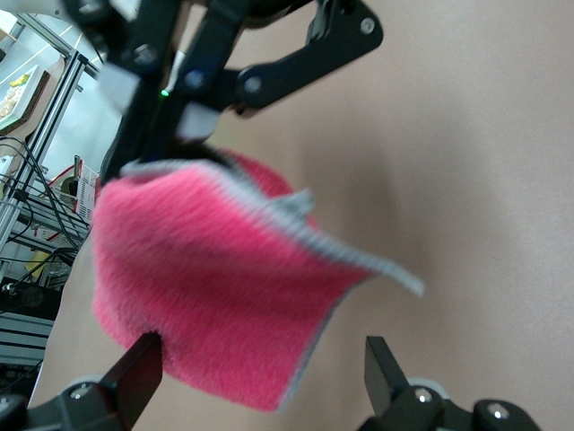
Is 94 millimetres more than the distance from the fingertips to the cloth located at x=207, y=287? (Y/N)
Y.
